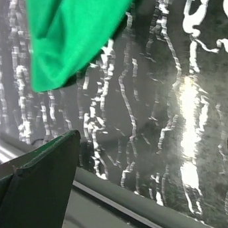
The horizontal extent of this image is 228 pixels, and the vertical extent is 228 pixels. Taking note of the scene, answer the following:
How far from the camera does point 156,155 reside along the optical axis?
267 millimetres

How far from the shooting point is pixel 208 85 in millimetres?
206

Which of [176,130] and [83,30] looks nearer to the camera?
[176,130]

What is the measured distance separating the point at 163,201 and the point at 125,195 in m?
0.064

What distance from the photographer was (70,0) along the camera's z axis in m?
0.333

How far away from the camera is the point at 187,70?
22.1cm

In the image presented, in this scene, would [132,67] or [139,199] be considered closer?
[132,67]

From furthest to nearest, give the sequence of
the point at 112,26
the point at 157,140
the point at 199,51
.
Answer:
the point at 112,26, the point at 157,140, the point at 199,51

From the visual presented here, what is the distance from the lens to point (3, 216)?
0.083m

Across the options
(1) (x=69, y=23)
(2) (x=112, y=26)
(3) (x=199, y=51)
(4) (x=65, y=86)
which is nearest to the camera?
(3) (x=199, y=51)

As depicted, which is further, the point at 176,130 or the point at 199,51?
the point at 176,130

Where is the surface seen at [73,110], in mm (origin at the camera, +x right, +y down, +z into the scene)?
(-57, -5, 393)

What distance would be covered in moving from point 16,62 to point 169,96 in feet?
1.330

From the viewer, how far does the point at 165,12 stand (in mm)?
230

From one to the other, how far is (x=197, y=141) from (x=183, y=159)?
0.026 meters

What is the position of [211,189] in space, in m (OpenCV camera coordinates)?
(0.084, 0.065, 0.217)

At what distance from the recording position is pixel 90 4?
0.298 metres

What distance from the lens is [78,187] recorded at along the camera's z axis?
0.415m

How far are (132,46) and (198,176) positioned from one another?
0.481 ft

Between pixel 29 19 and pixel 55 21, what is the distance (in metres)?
0.141

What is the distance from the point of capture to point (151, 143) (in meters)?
0.270

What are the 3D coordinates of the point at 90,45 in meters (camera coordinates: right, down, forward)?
(-0.027, -0.082, 0.317)
